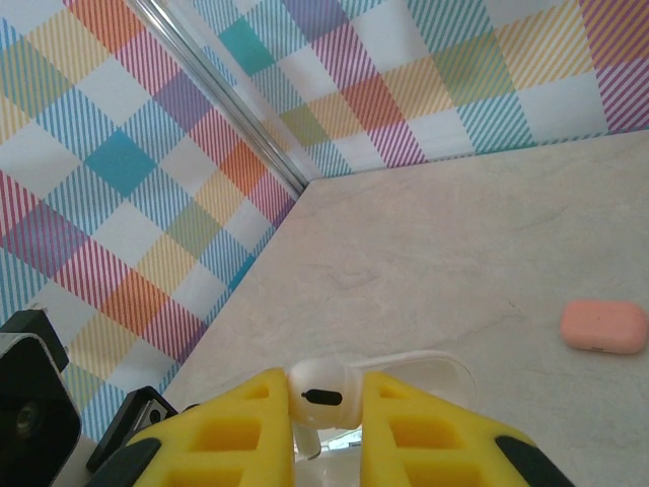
[request] please estimate depth for the table at (x=456, y=233)
Reply in plain English.
[reply] From the viewpoint of this photo, the table at (x=456, y=233) is 0.524 m away.
[request] In the actual world, the table at (x=456, y=233) is how far from the pink case at (x=605, y=327)? Reply in plain English.
[reply] From the table at (x=456, y=233) to the pink case at (x=605, y=327) it is 0.222 m.
[request] Can you tell how far the pink case at (x=605, y=327) is from the camera? Reply in plain English.
[reply] The pink case at (x=605, y=327) is at a depth of 0.325 m.
[request] Distance between the spot at pixel (x=473, y=105) and the spot at pixel (x=227, y=67) please
Reply in plain English.
[reply] The actual distance between the spot at pixel (x=473, y=105) and the spot at pixel (x=227, y=67) is close to 0.468 m.
[request] Camera-wise, the spot at pixel (x=499, y=253) or the spot at pixel (x=235, y=59), which is closer? Reply in plain English.
[reply] Depth-wise, of the spot at pixel (x=499, y=253) and the spot at pixel (x=235, y=59), the nearer is the spot at pixel (x=499, y=253).
[request] Of the spot at pixel (x=473, y=105) and the spot at pixel (x=227, y=67), which has the smaller depth? Reply in plain English.
[reply] Weighing the spot at pixel (x=473, y=105) against the spot at pixel (x=227, y=67) for camera distance, the nearer is the spot at pixel (x=473, y=105).
[request] The spot at pixel (x=55, y=160) is how far from the camera? Reply in plain English.
[reply] From where the picture was taken, the spot at pixel (x=55, y=160) is about 0.622 m away.
